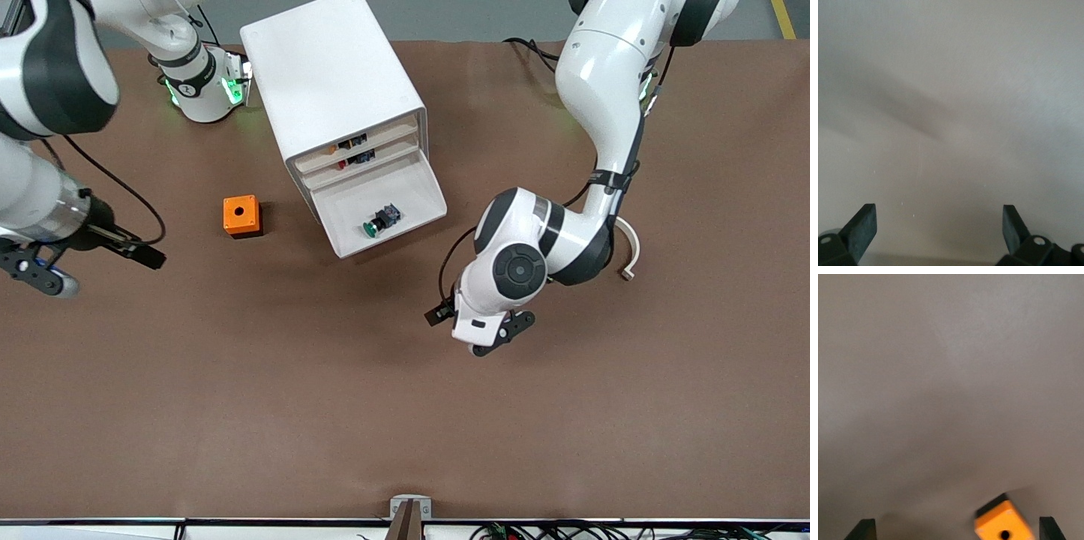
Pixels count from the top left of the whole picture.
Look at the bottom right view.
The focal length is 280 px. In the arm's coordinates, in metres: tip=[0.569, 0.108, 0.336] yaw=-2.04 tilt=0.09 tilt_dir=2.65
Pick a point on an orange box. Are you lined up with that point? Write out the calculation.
Orange box: at (1004, 533)
Where the gripper would land: (968, 415)
Offset right in the image ~ 0.062 m
Offset up in the image ~ -0.210 m
Image right, in the arm's axes = (cos(yaw), sin(yaw)) = (cos(-2.04), sin(-2.04)) = (-0.452, -0.892)
Image up, in the arm's axes = (-sin(yaw), cos(yaw)) = (0.892, -0.452)
Move = offset right * image right + offset up * image up = 0.062 * (-0.452, -0.892) + (-0.210) * (0.892, -0.452) = (-0.215, 0.040) m
Goal = tip + move = (0.569, 0.108) + (-0.215, 0.040) = (0.354, 0.148) m
Distance to move = sqrt((-0.215)**2 + 0.040**2) = 0.219 m
Lined up (within 0.02 m)? 0.219 >= 0.02, so no
